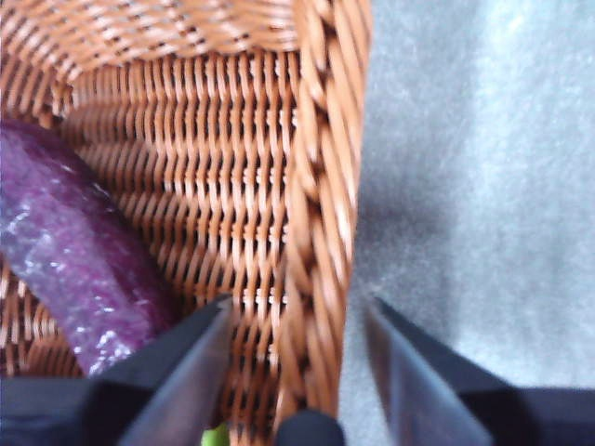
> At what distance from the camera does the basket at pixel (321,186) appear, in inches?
3.6 inches from the camera.
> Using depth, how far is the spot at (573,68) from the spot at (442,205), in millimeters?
I get 58 millimeters.
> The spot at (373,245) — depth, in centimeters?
That's 15.2 centimeters.
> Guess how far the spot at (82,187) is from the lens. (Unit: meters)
It's about 0.151 meters away.
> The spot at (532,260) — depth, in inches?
Around 5.2 inches.
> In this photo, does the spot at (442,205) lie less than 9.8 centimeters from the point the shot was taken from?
no
